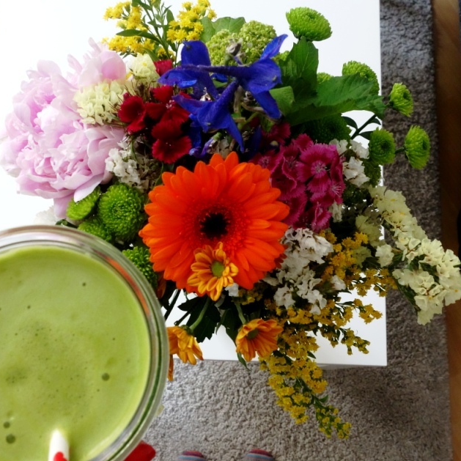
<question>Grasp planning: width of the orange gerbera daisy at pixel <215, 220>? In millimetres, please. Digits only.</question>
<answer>98</answer>
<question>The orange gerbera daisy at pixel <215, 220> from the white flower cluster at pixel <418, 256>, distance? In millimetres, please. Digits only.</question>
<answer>145</answer>
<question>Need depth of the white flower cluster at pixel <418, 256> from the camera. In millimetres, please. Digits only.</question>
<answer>561</answer>
